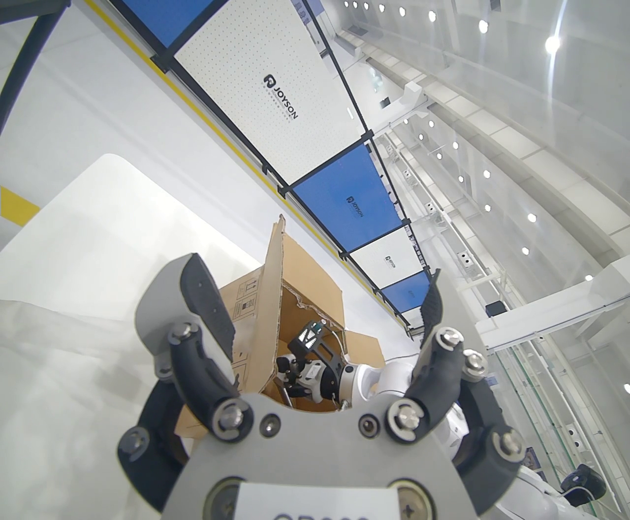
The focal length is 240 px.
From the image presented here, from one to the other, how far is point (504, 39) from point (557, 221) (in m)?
3.815

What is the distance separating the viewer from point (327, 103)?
210.4 cm

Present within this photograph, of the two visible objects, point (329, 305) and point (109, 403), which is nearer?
point (109, 403)

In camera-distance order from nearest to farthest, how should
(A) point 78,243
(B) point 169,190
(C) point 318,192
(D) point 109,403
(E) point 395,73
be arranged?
(D) point 109,403
(A) point 78,243
(B) point 169,190
(C) point 318,192
(E) point 395,73

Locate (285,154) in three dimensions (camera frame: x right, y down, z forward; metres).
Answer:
(-0.355, -1.095, 2.402)

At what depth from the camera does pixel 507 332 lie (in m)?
4.691

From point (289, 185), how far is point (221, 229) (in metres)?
1.313

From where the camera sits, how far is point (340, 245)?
11.351 feet

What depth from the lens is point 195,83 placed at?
6.101 ft

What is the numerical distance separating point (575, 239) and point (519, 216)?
4.131 ft

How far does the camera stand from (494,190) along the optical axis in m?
5.942

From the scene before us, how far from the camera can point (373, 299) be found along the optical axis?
408.6cm

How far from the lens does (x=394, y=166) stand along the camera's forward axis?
7.091 meters

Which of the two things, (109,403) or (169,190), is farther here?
(169,190)

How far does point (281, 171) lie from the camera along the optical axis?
252.7cm

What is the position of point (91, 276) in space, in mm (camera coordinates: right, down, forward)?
(-327, 24, 319)

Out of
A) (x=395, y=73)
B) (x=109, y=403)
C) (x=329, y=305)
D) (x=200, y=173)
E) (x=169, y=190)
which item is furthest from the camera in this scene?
(x=395, y=73)

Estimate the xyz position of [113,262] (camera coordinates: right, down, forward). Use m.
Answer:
(-0.323, 0.003, 0.354)

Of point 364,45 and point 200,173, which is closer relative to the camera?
point 200,173

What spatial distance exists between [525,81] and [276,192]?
5.423 metres

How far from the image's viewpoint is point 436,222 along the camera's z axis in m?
6.671

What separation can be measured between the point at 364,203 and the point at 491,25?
4.823m

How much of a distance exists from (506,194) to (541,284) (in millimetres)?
2345
